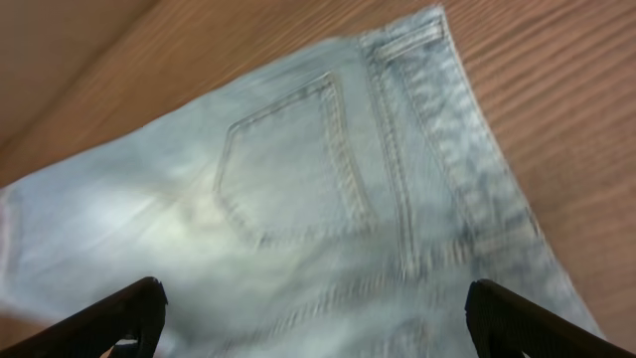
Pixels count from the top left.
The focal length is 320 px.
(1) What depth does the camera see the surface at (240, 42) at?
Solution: Somewhere near 12.5 in.
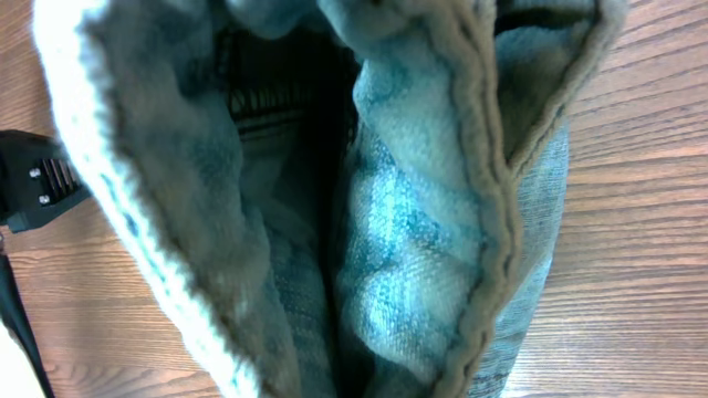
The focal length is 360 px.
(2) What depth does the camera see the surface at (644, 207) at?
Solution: Somewhere near 8.4 in.
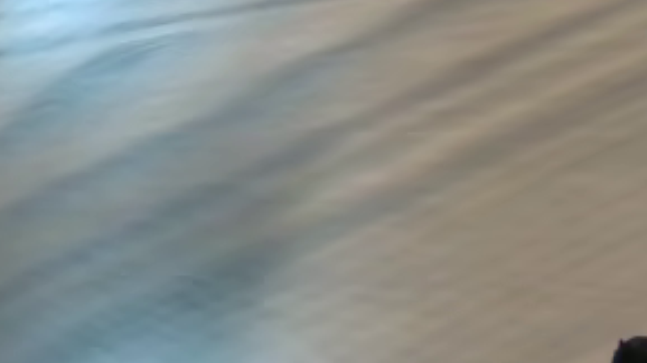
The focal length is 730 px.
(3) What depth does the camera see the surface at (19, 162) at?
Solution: Somewhere near 5.4 in.
